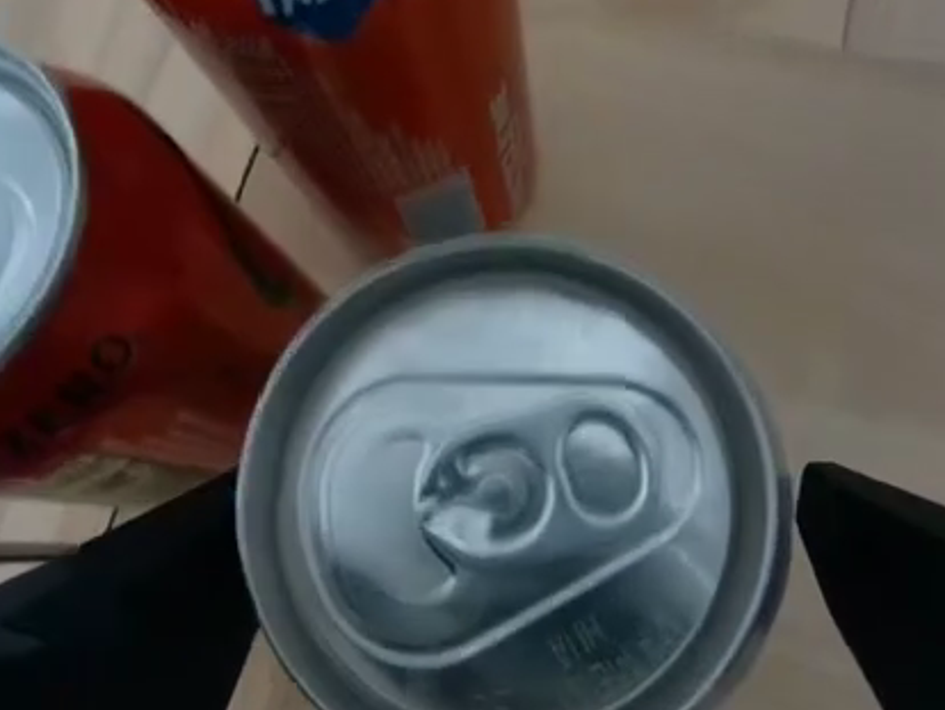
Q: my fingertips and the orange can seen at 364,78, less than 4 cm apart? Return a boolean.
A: false
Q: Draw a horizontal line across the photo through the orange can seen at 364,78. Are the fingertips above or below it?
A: below
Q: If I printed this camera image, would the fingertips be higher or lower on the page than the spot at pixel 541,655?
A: higher
